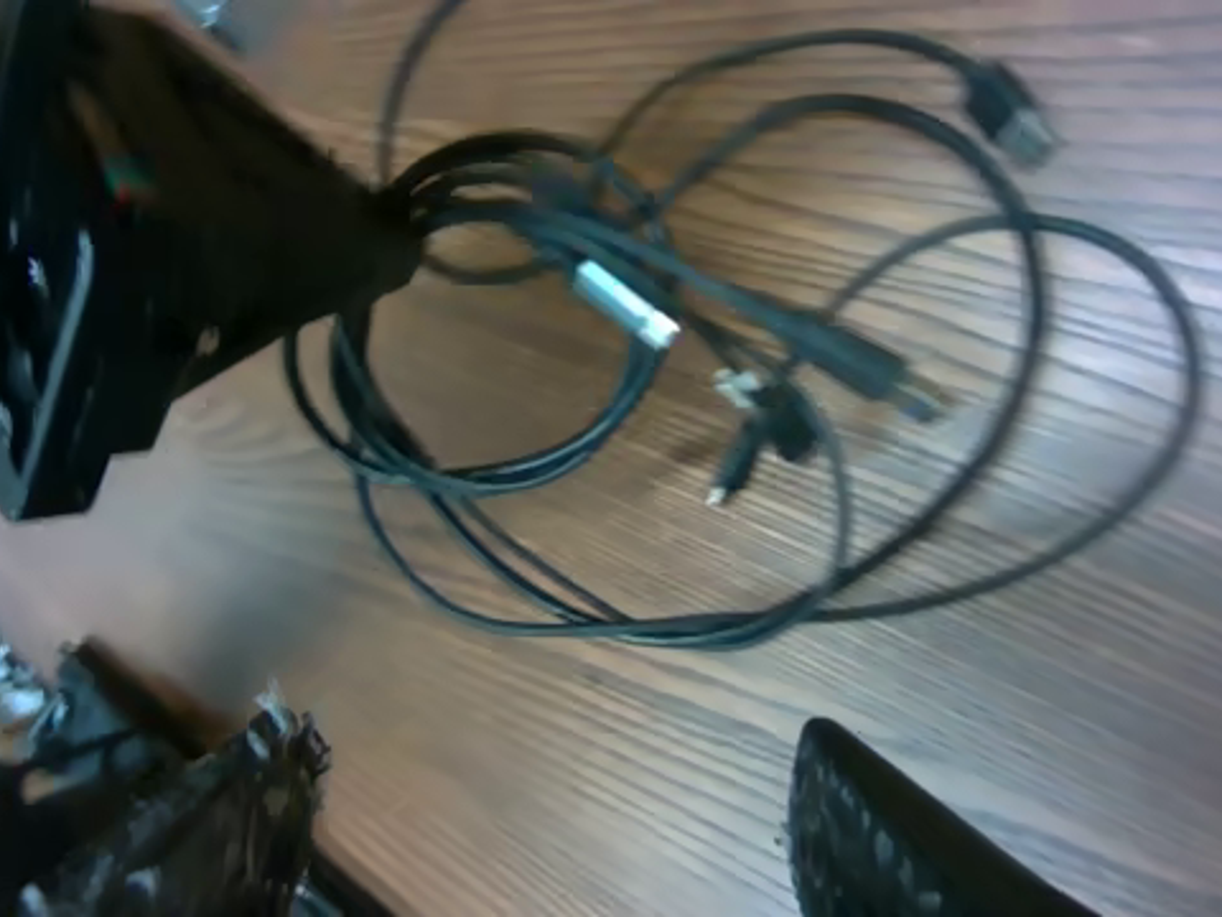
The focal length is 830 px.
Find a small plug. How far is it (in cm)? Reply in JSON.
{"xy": [1006, 113], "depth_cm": 24.4}
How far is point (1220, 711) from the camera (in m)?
0.221
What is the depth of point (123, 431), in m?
0.140
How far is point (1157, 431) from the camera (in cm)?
22.7
